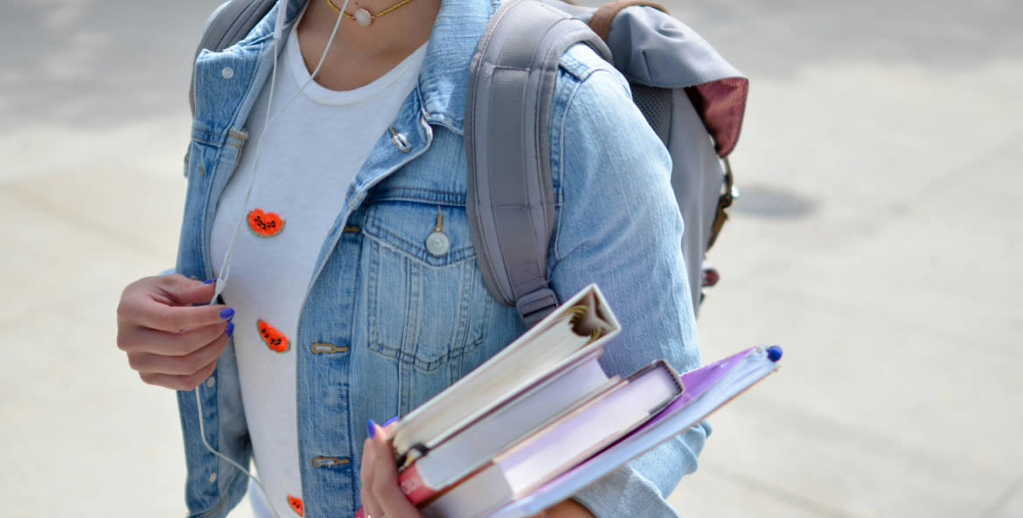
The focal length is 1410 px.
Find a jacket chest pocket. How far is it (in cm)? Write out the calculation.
Pixel: (422, 283)
Edges: (407, 199), (434, 369)
Apparent size = √((434 - 407)² + (369 - 199)²) = 172 px
True size ≈ 12.0 cm
Depth = focal length × true size / apparent size = 1410 × 12.0 / 172 = 98.4 cm
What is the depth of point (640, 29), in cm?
111.0
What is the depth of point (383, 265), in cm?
98.5
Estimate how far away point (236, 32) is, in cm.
111.7
